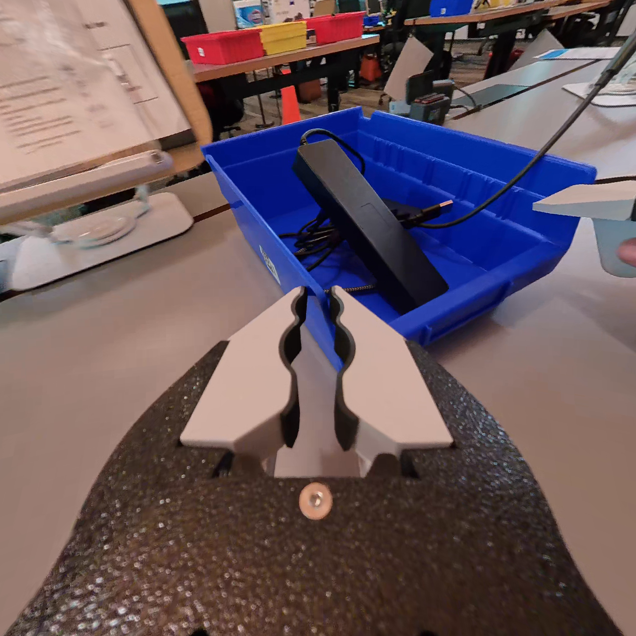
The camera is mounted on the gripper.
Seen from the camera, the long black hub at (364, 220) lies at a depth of 22.5 cm.
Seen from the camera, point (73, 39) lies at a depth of 24.6 cm.
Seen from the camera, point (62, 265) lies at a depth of 34.7 cm.
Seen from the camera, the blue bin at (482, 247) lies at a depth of 25.8 cm.
